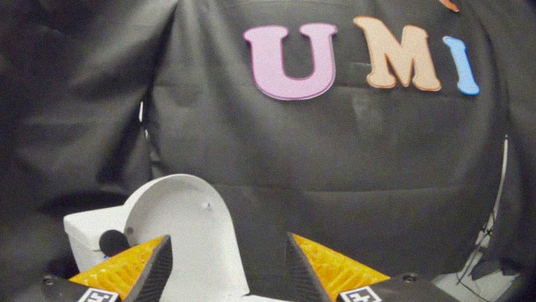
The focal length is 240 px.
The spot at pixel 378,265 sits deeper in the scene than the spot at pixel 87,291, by 0.62 m.
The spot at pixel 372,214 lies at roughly 0.68 m from the camera.
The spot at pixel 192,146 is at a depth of 0.75 m.
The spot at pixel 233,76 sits 0.75 m from the camera.
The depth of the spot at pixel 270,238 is 0.73 m.
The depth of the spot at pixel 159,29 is 0.67 m.
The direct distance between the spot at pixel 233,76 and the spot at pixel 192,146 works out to 0.30 m.
